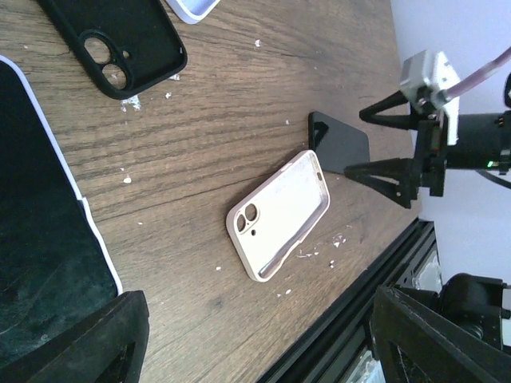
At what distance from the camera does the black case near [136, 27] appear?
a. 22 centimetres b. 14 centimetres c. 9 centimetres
a.

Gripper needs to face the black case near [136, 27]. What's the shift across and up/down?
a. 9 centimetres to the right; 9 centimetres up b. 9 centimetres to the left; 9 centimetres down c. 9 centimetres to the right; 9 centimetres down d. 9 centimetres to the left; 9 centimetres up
d.

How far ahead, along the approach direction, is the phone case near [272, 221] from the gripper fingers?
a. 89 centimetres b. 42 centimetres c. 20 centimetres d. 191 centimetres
c.

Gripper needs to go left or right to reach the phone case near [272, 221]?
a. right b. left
a.

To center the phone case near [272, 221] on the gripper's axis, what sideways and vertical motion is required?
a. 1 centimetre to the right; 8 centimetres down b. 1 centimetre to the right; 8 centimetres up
a.

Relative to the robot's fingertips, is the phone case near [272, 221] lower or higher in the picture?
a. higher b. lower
a.

